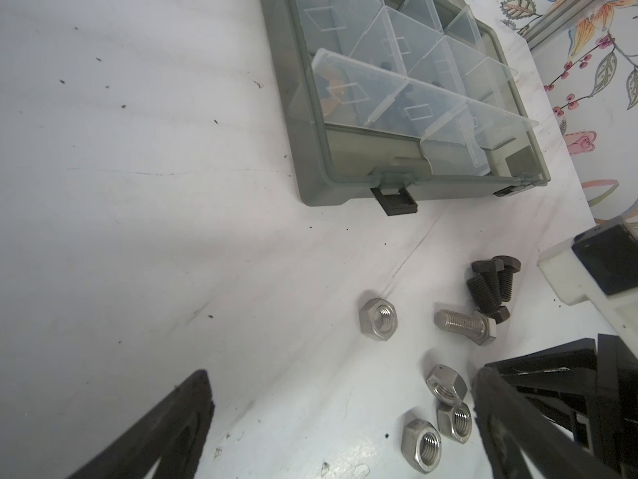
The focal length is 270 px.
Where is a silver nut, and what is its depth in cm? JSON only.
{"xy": [420, 440], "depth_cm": 17.7}
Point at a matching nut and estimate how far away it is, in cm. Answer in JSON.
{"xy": [447, 384], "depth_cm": 18.6}
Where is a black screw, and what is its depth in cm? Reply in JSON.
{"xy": [511, 263], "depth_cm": 26.1}
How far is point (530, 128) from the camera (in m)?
0.310
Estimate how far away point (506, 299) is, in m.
0.258
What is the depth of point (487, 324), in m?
0.221
